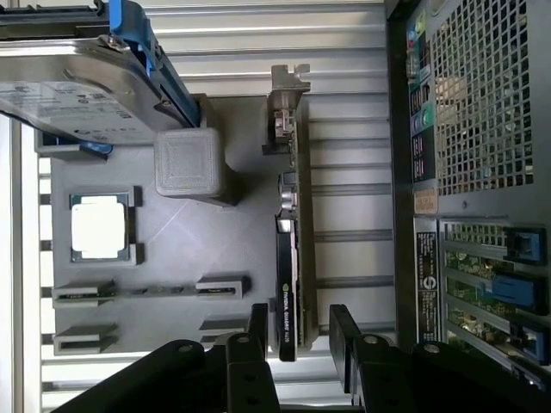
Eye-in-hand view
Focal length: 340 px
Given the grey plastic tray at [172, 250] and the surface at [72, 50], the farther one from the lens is the grey plastic tray at [172, 250].
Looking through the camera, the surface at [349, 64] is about 29 cm away.
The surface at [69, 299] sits 25 cm from the camera.
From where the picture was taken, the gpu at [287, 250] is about 21 cm away.
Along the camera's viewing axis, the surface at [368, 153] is 29 cm out.
